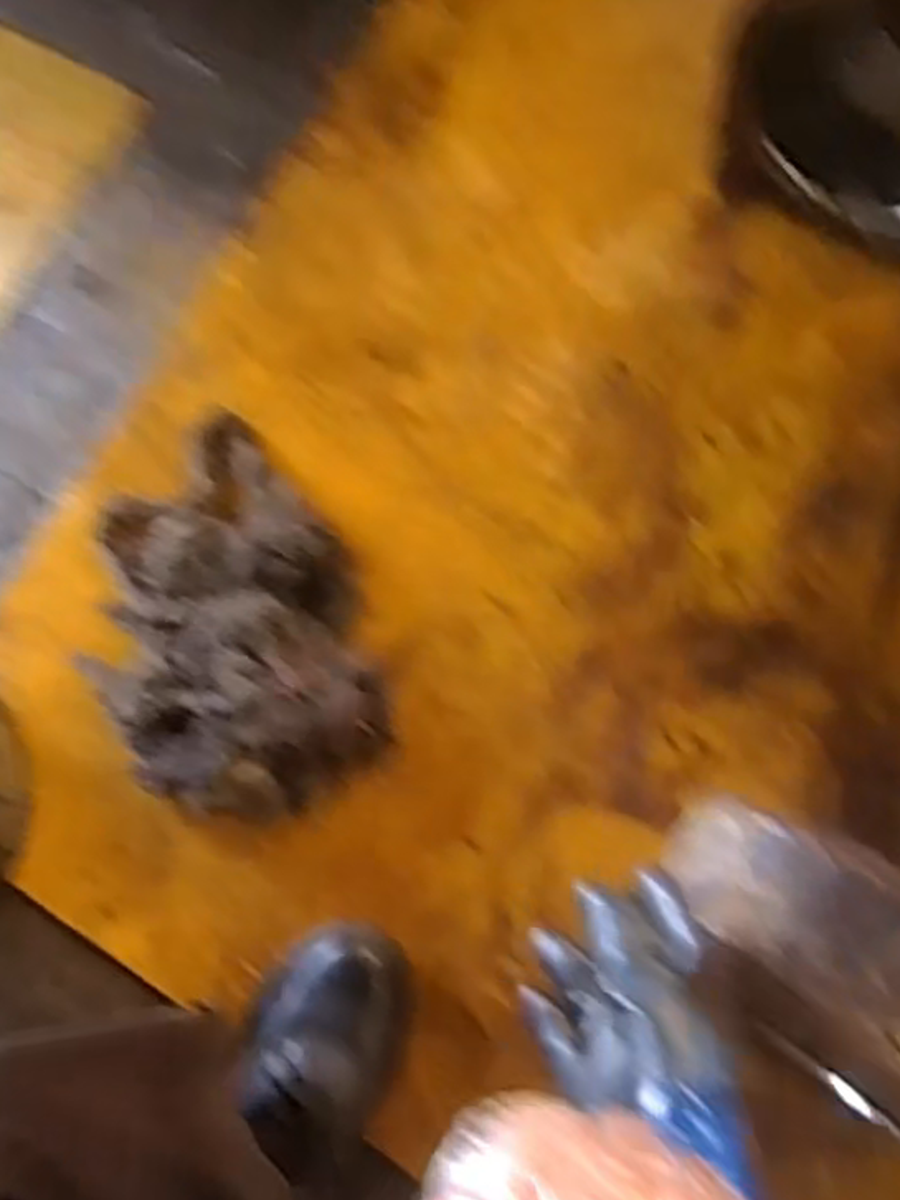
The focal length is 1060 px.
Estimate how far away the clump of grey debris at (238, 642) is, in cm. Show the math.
Opposite edges: (203, 424), (368, 767)
True span ≈ 28.2 cm
Apparent span = √((368 − 203)² + (767 − 424)²) = 381 px
Depth = focal length × true span / apparent span = 1060 × 28.2 / 381 = 78.5 cm
